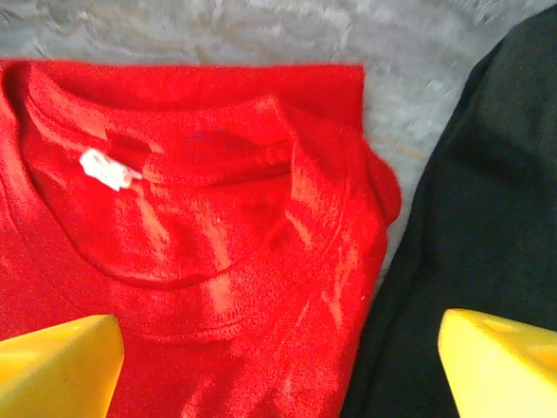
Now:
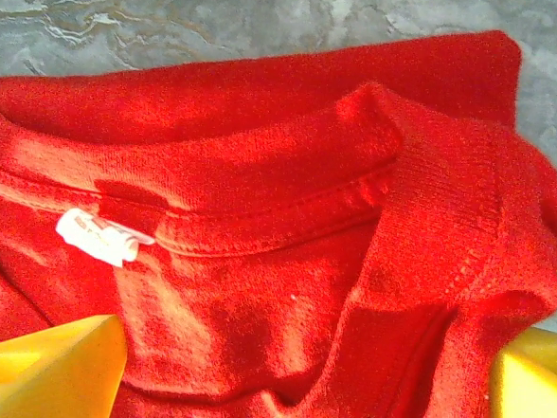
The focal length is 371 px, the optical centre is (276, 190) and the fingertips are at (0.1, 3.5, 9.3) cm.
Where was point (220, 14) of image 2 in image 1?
[151, 4]
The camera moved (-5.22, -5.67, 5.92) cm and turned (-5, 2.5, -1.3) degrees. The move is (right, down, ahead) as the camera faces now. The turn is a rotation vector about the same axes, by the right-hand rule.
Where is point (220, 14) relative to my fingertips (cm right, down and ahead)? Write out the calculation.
Match in image 1: (151, 4)
Lens distortion: small
With the camera's turn undone = (151, 4) rotated by (5, -2.5, 1.3) degrees = (131, -45)
Shift in x = 131 - 220 = -89 px
Pixels from centre = 131 - 276 = -145 px
Depth = (focal length * move right - pixels from centre * move ahead) / shift = (371 * (-5.22) - (-145) * 5.92) / (-89) = (-1936.62 - (-858.4)) / (-89) = -1078.22 / (-89) = 12.1 cm
Right of the camera = (x - centre x) * depth / focal length = (220 - 276) * 12.1 / 371 = -1.8 cm
Down from the camera = (y - centre y) * depth / focal length = (14 - 190) * 12.1 / 371 = -5.7 cm
From the fingertips = (right, down, depth) - fingertips = (-1.8, -5.7, 12.1) - (0.1, 3.5, 9.3) = (-1.9, -9.2, 2.8) cm
Between the fingers? no
